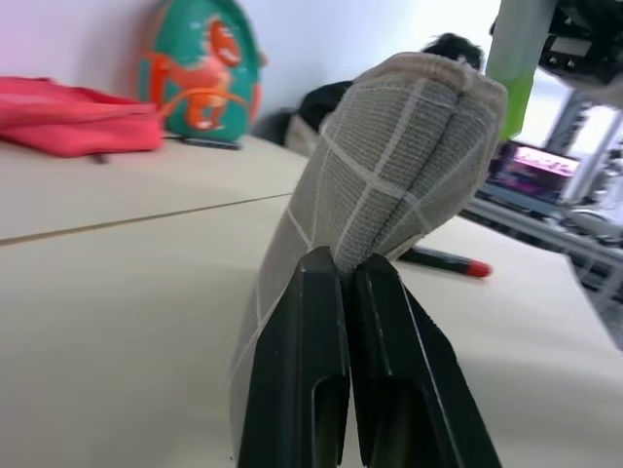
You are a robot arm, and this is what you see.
Input: nearer the camera? point (63, 129) or point (385, 226)
Output: Point (385, 226).
Input: Point (483, 104) — depth (cm)? A rough figure will do.
Output: 8 cm.
Input: depth of point (397, 230)
(in cm) A rough figure will do.
Output: 8 cm.
Input: Checking: how far is point (480, 127) from my camera right now (cm)? A rough figure will do.
Output: 8 cm.
Input: What's the depth of point (317, 299) in this frame (cm)? A rough figure will do.
Output: 7 cm.
Input: Point (385, 226) from point (423, 343), distance (cm)? A rough figure will do.
Output: 3 cm.
Input: What depth does the camera see point (423, 343) at (cm)? A rough figure will do.
Output: 6 cm.
